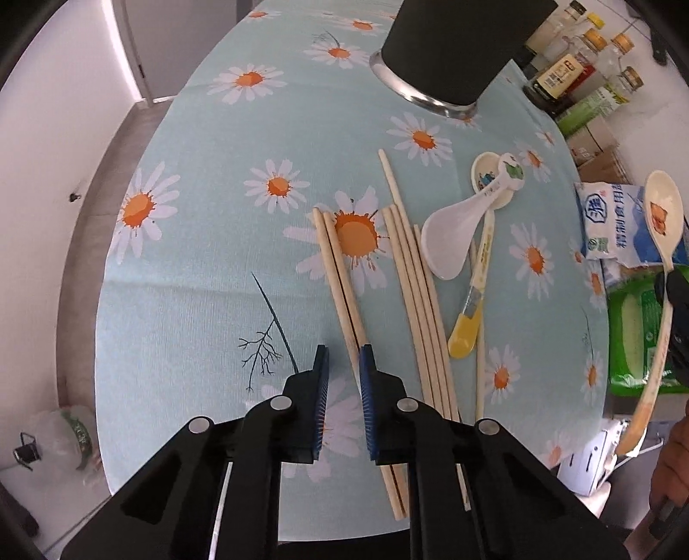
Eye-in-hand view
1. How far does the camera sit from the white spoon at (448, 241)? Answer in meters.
0.145 meters
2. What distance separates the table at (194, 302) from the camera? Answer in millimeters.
120 millimeters
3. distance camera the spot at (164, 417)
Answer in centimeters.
10.3 centimeters
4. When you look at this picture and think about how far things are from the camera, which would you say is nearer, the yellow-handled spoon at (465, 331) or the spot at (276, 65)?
the yellow-handled spoon at (465, 331)
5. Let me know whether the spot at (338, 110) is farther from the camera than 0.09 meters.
yes
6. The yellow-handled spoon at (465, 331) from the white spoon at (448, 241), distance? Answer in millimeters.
53 millimeters
